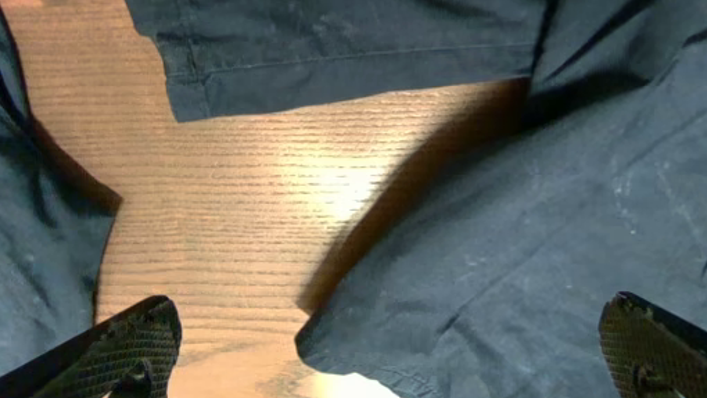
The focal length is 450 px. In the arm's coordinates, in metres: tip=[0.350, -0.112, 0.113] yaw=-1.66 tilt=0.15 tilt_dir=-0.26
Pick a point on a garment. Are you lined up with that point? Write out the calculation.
Garment: at (25, 228)
Where the gripper would land: (384, 150)
Offset right in the image ~ -0.161 m
Offset up in the image ~ -0.030 m
Image right, in the arm's axes = (cos(yaw), sin(yaw)) = (cos(-1.66), sin(-1.66)) = (-0.089, -0.996)
Image up, in the arm's axes = (-sin(yaw), cos(yaw)) = (0.996, -0.089)
Move = offset right * image right + offset up * image up = -0.161 * (-0.089, -0.996) + (-0.030) * (0.996, -0.089) = (-0.016, 0.163) m
Goal = tip + move = (0.350, -0.112) + (-0.016, 0.163) = (0.334, 0.051) m
Length of the move = sqrt((-0.016)**2 + 0.163**2) = 0.164 m
Lined up (within 0.02 m)? 0.164 >= 0.02, so no
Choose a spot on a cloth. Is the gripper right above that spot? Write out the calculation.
Cloth: at (663, 167)
Where the gripper would land: (384, 150)
Offset right in the image ~ 0.134 m
Offset up in the image ~ -0.008 m
Image right, in the arm's axes = (cos(yaw), sin(yaw)) = (cos(-1.66), sin(-1.66)) = (-0.089, -0.996)
Image up, in the arm's axes = (-sin(yaw), cos(yaw)) = (0.996, -0.089)
Move = offset right * image right + offset up * image up = 0.134 * (-0.089, -0.996) + (-0.008) * (0.996, -0.089) = (-0.020, -0.133) m
Goal = tip + move = (0.350, -0.112) + (-0.020, -0.133) = (0.330, -0.245) m
Length of the move = sqrt((-0.020)**2 + (-0.133)**2) = 0.134 m
Lined up (within 0.02 m)? 0.134 >= 0.02, so no
